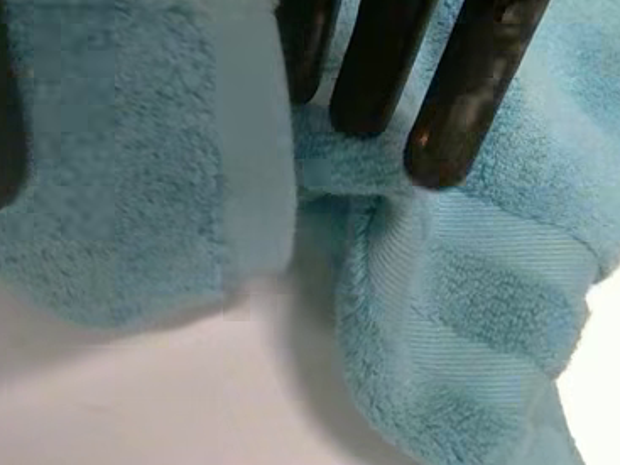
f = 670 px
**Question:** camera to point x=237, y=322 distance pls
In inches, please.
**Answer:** Looks like 8.7 inches.

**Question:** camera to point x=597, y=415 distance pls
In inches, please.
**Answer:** Looks like 12.1 inches.

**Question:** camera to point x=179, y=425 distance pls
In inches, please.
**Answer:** Looks like 8.1 inches.

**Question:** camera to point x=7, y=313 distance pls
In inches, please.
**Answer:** Looks like 7.4 inches.

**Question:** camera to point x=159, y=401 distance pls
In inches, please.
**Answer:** Looks like 8.0 inches.

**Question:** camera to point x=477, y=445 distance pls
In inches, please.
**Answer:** Looks like 8.1 inches.

